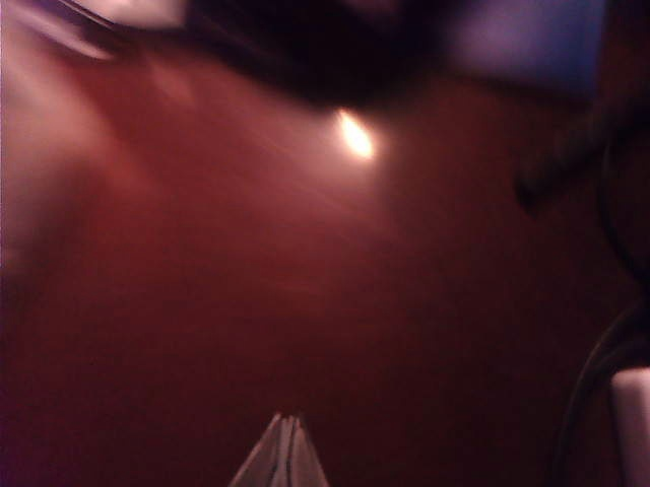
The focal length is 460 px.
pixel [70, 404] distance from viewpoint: 203 millimeters.
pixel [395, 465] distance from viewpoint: 198 millimeters.
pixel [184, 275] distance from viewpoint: 220 millimeters.
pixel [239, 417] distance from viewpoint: 202 millimeters.
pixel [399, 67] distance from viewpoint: 256 millimeters.
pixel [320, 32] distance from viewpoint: 255 millimeters.
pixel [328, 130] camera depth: 245 millimeters.
